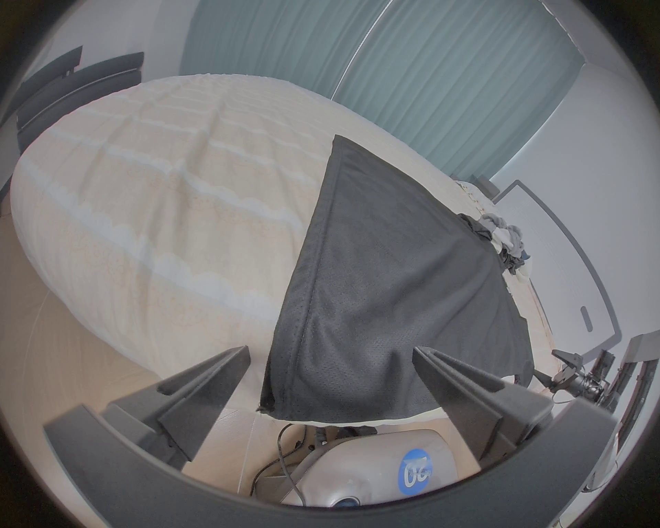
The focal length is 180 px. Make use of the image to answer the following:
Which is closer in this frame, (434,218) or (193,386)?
(193,386)

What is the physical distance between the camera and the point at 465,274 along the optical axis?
241 millimetres

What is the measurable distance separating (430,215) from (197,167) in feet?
1.188

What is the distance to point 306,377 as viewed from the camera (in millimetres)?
86

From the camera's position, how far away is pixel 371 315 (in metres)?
0.122

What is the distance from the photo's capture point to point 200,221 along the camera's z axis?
0.339ft

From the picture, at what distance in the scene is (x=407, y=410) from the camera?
0.098m

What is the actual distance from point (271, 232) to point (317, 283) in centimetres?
5.0

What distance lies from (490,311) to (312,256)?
0.984 feet

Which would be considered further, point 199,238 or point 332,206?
point 332,206

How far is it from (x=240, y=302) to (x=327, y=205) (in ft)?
0.400

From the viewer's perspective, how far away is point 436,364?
0.065 meters

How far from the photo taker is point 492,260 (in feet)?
1.309

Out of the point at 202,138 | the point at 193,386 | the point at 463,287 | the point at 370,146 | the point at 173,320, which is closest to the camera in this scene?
the point at 193,386

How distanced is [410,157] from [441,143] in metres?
1.007

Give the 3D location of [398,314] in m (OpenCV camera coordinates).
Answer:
(0.055, 0.040, 0.133)

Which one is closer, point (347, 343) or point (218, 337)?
point (218, 337)

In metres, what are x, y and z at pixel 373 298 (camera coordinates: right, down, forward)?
(0.034, 0.026, 0.132)

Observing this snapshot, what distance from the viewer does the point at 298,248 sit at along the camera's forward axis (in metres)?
0.131

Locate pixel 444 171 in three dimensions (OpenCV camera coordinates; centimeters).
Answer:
(114.2, -91.6, 145.5)

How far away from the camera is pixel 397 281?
0.503ft

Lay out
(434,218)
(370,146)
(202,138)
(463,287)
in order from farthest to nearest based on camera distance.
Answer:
(370,146)
(434,218)
(463,287)
(202,138)

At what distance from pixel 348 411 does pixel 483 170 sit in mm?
2280
